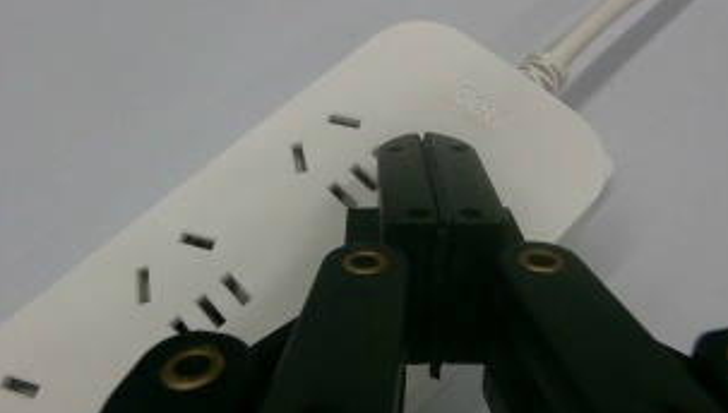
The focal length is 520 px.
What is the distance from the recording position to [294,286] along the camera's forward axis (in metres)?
0.105

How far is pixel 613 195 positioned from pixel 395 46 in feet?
0.243

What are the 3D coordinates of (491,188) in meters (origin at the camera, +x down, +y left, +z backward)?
(-0.003, -0.022, -0.090)

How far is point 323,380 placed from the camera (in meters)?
0.057

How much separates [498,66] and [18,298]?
0.141m

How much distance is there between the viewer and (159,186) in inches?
6.17

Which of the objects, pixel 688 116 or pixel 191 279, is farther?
pixel 688 116

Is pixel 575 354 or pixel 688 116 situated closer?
pixel 575 354

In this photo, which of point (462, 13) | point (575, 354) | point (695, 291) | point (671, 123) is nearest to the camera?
point (575, 354)

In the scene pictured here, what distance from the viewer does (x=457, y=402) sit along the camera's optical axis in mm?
124

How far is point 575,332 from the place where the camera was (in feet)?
0.204

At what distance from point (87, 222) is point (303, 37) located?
8.9cm

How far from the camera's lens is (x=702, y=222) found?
138 millimetres

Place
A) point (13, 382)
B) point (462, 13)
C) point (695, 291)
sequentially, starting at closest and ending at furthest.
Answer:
point (13, 382)
point (695, 291)
point (462, 13)

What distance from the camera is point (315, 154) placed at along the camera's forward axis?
0.118 metres

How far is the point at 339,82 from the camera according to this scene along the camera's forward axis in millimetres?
127

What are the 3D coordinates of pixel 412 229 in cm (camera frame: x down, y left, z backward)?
(0.4, -0.8, -8.2)

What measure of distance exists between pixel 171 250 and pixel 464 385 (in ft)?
0.244

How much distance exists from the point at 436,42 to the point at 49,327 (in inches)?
4.21

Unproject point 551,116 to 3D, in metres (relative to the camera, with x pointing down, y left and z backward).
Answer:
(-0.021, -0.044, -0.120)

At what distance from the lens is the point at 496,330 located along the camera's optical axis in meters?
0.079

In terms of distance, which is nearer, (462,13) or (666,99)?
(666,99)

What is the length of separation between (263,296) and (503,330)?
5.0cm
